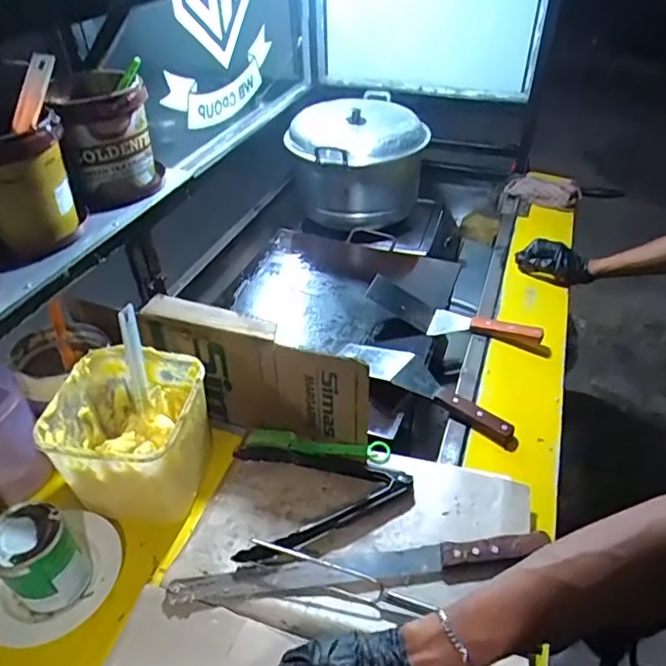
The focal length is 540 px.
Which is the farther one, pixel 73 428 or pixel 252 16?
pixel 252 16

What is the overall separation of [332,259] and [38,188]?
822 mm

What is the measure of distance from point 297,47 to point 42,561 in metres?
1.483

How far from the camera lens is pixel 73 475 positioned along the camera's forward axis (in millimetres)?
605

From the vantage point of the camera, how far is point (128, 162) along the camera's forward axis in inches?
27.39

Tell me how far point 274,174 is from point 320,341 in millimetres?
532

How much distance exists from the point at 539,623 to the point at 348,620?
210mm

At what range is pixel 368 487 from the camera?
687 millimetres

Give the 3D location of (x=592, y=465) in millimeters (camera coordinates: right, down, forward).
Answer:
(872, 445, 1828)

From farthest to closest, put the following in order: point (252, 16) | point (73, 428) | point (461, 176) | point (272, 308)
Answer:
point (461, 176) → point (252, 16) → point (272, 308) → point (73, 428)

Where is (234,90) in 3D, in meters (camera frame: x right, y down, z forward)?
(-0.218, -0.534, 1.196)

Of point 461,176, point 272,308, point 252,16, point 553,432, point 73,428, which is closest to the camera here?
point 73,428

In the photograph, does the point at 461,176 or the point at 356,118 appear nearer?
the point at 356,118

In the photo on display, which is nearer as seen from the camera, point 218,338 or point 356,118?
point 218,338

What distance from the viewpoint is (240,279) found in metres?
1.100

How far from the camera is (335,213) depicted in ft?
4.139

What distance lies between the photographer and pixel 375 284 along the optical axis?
39.83 inches

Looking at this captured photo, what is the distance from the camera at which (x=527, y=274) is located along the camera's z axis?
105.7 centimetres

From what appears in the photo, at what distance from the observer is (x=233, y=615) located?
1.859ft

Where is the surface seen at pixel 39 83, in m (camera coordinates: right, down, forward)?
(-0.276, -0.235, 0.512)

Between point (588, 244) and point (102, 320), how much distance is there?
4.059 ft

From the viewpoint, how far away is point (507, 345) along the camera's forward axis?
2.973ft

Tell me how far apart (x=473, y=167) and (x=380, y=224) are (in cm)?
48.9
